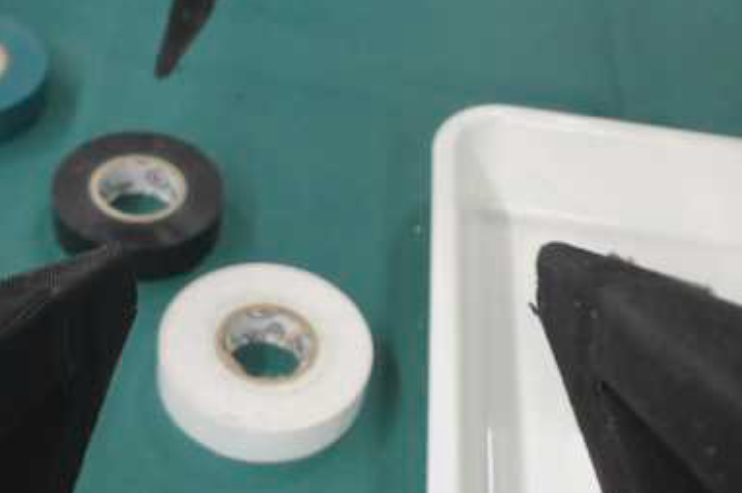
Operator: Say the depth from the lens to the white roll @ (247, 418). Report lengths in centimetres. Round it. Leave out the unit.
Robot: 42
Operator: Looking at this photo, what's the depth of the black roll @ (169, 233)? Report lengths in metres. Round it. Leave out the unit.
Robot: 0.47
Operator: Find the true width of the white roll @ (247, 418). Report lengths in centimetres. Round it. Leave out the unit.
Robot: 7
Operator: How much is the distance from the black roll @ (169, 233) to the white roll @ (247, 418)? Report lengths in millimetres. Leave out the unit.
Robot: 86
